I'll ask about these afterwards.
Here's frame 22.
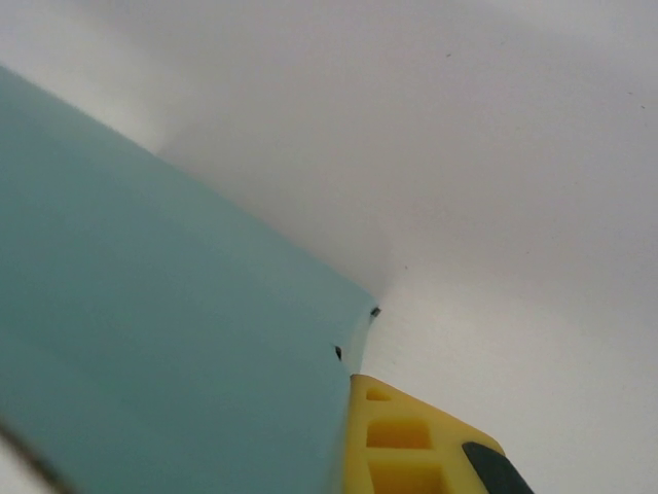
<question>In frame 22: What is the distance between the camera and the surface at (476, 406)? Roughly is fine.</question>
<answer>It's roughly 19 cm from the lens.</answer>
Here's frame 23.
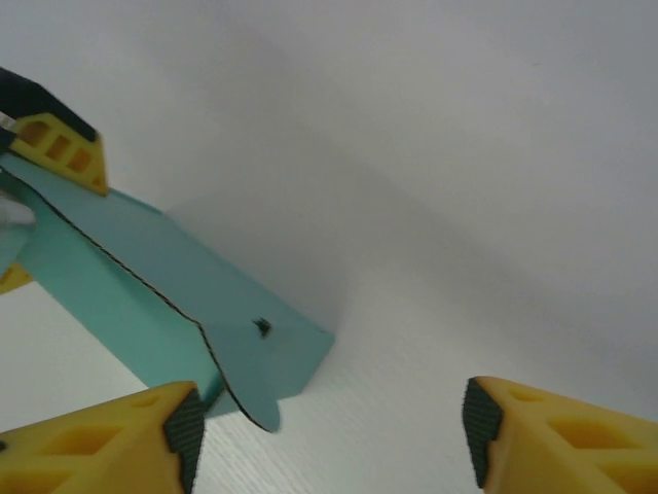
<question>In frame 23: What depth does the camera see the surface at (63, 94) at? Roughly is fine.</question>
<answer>The surface at (63, 94) sits about 34 cm away.</answer>
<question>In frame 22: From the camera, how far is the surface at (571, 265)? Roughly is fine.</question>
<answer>19 cm.</answer>
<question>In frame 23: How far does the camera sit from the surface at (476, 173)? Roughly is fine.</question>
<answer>Looks like 24 cm.</answer>
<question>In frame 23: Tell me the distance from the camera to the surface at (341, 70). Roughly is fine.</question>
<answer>Roughly 28 cm from the viewpoint.</answer>
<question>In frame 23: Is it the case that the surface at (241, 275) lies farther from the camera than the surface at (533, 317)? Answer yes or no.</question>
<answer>Yes</answer>
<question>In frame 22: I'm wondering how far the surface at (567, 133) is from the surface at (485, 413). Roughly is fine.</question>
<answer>It comes to 14 cm.</answer>
